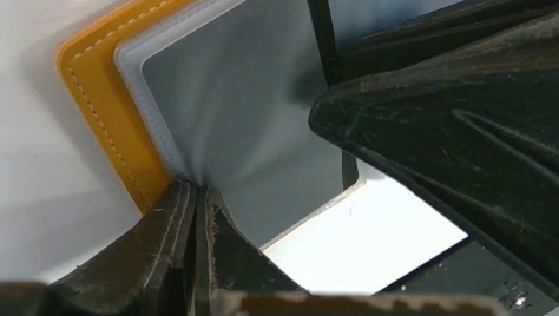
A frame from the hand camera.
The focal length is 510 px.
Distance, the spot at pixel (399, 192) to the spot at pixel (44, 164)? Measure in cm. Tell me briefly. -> 14.6 cm or so.
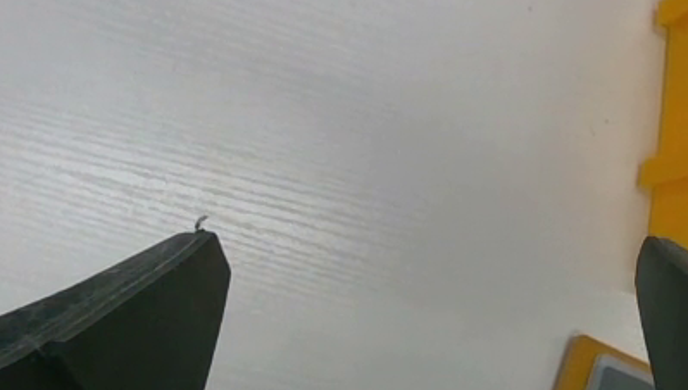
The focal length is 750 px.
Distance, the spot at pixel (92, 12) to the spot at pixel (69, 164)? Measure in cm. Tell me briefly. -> 6.5 cm or so.
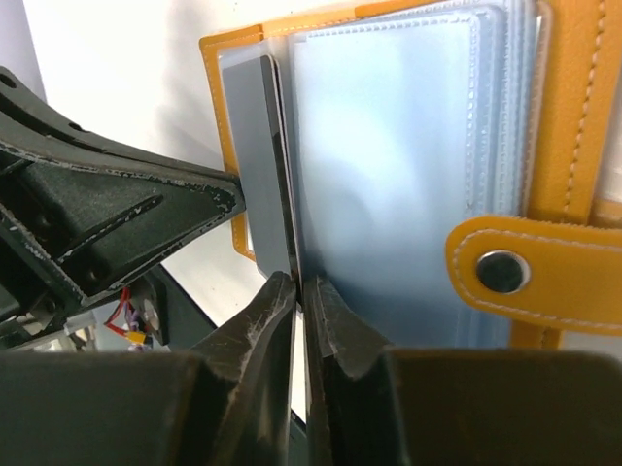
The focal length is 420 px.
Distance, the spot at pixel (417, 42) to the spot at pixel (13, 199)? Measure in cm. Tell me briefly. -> 15.9 cm or so.
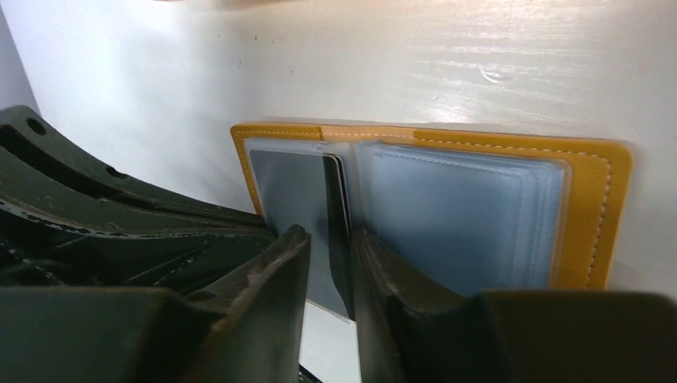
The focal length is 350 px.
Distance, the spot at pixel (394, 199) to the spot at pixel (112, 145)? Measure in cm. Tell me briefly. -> 31.7 cm or so.
